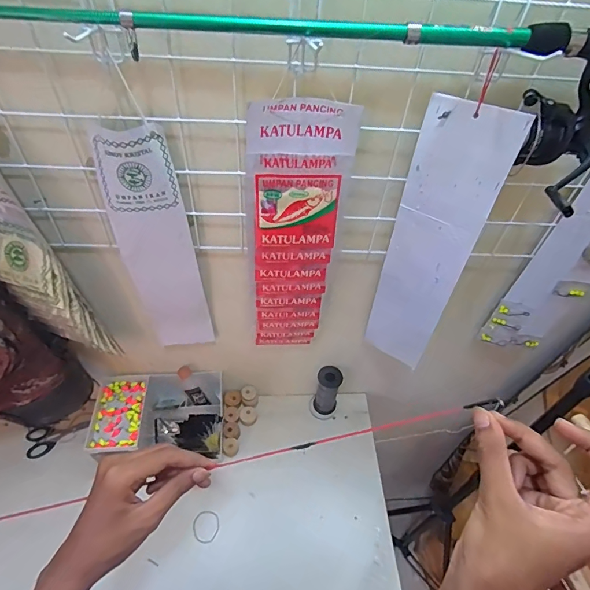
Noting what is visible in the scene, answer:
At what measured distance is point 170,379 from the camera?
30.55 inches

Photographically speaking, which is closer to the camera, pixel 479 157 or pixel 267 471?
pixel 479 157

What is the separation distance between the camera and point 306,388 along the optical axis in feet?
2.786

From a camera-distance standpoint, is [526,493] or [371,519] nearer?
[526,493]

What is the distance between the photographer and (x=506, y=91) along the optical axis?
0.408 m

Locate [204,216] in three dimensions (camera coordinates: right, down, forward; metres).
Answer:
(-0.117, -0.102, 0.520)

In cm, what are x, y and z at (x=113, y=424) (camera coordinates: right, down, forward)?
(-33.0, 23.5, 72.9)

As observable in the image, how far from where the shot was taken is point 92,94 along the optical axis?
406 millimetres

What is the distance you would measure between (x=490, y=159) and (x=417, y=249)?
14.1cm

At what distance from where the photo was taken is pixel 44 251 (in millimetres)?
488

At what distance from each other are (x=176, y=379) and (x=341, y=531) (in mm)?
407

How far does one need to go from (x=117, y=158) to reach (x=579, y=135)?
46.9 centimetres

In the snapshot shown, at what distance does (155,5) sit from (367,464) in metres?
0.745

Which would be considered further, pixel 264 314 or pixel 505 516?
pixel 264 314

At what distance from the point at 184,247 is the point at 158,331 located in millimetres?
217

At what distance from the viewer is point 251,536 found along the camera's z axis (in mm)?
705

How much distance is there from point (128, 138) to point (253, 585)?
0.701 metres

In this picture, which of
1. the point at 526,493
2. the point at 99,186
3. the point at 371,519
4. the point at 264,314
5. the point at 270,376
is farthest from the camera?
the point at 270,376

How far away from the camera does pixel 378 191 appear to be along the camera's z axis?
51.9 centimetres

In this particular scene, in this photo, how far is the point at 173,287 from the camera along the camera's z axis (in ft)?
1.983

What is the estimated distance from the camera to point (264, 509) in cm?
72.5

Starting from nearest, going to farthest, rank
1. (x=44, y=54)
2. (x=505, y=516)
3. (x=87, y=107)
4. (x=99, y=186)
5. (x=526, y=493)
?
1. (x=505, y=516)
2. (x=526, y=493)
3. (x=44, y=54)
4. (x=87, y=107)
5. (x=99, y=186)

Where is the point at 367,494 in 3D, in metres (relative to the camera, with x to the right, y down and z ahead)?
(0.132, 0.362, 0.727)
